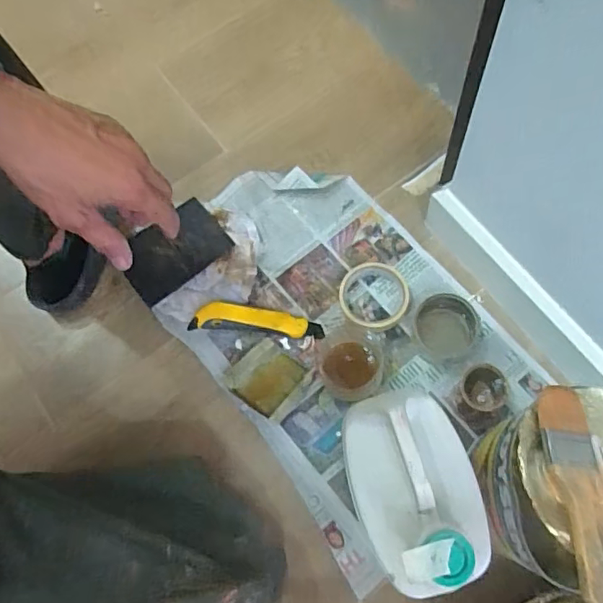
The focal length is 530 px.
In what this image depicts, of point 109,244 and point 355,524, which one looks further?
point 355,524

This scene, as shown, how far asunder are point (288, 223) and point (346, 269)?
10.8 centimetres

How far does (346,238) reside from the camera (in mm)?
740

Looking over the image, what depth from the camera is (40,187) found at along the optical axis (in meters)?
0.362

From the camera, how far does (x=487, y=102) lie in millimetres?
578

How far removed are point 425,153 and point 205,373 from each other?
436mm

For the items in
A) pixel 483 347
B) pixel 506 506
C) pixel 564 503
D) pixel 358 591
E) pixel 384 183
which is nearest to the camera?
pixel 564 503

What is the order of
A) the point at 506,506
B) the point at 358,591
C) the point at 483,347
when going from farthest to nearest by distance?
the point at 483,347 > the point at 358,591 > the point at 506,506

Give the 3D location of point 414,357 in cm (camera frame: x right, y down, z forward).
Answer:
(14.5, 7.2, 66.5)

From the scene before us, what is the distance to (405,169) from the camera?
771 mm

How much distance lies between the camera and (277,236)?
2.456 ft

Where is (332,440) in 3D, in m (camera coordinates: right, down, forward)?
(0.039, 0.172, 0.644)

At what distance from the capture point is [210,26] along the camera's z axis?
0.891 m

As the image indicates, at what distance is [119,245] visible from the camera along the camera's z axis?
414mm

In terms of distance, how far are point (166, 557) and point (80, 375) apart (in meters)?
0.326

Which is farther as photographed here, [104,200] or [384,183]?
[384,183]

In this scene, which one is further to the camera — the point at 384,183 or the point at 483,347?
the point at 384,183

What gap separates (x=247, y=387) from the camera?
67.3 centimetres

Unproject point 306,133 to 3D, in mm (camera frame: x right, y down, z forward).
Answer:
(9, -247, 809)

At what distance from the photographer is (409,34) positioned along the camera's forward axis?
100.7 centimetres

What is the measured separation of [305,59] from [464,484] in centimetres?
66.3

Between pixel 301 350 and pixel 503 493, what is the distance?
12.45 inches

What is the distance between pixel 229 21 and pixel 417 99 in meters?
0.316
